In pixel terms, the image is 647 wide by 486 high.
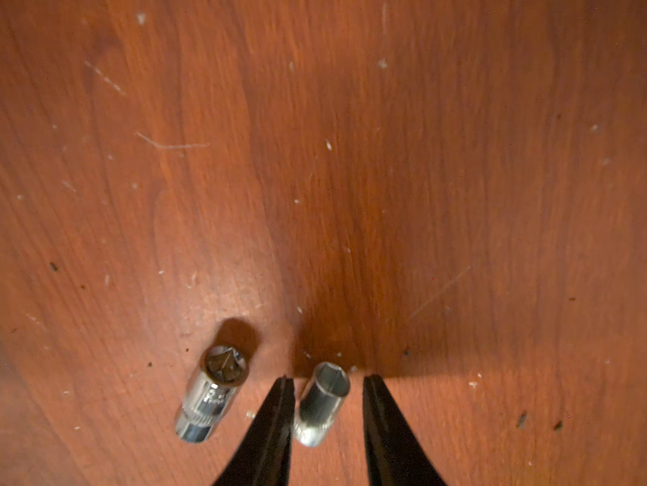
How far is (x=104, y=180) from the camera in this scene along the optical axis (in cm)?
8.4

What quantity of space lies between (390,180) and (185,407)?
0.094m

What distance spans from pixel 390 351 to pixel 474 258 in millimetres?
42

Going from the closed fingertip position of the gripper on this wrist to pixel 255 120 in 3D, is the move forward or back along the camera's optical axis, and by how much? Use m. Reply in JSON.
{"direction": "back", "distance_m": 0.019}

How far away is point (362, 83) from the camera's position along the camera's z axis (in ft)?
0.236

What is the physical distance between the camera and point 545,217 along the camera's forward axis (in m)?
0.081

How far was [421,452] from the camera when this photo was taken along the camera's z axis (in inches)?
2.64

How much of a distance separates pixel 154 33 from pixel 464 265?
10.7 cm

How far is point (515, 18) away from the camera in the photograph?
0.066 metres

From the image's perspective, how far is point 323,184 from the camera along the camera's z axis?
80mm

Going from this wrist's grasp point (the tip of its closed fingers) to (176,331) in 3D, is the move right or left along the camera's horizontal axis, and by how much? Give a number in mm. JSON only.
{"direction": "left", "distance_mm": 57}

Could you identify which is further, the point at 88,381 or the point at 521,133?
the point at 88,381

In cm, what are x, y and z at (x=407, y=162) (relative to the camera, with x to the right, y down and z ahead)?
(2.4, -2.2, 7.8)

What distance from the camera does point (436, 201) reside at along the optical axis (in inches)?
3.18

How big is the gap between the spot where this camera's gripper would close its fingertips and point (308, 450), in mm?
39

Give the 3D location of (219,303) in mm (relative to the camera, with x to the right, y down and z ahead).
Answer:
(-35, 19, 95)

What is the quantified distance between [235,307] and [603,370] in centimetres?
13.8

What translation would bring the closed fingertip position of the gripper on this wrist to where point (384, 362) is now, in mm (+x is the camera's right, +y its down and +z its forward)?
(18, -9, 4)

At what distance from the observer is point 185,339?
0.101 meters

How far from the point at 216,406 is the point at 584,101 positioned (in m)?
0.136

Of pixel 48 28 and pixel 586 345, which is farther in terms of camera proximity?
pixel 586 345

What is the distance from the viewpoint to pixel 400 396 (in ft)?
0.343

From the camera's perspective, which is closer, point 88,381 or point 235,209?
point 235,209

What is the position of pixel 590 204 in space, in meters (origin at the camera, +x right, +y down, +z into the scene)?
(0.082, -0.011, 0.080)

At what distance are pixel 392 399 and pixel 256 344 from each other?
0.049m
